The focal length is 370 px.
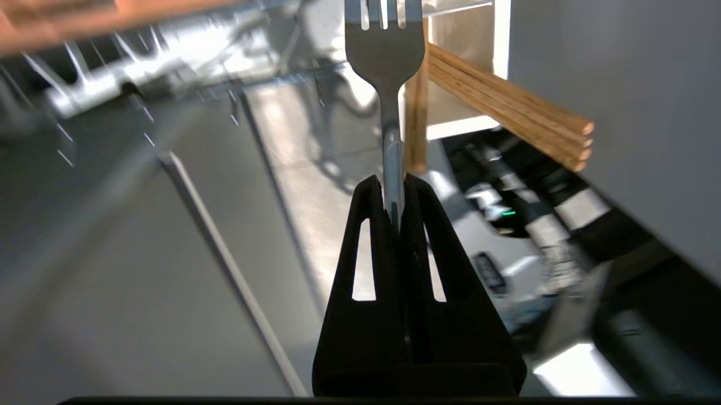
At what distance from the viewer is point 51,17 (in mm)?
223

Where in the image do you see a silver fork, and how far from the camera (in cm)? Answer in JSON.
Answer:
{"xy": [385, 54], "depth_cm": 12.4}

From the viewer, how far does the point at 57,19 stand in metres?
0.224

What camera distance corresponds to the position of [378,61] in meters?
0.124

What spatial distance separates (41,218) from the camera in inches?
11.70

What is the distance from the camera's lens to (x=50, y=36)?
8.96 inches

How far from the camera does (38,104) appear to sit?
30.7 centimetres

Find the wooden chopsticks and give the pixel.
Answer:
(504, 115)

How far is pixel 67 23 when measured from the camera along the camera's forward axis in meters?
0.225
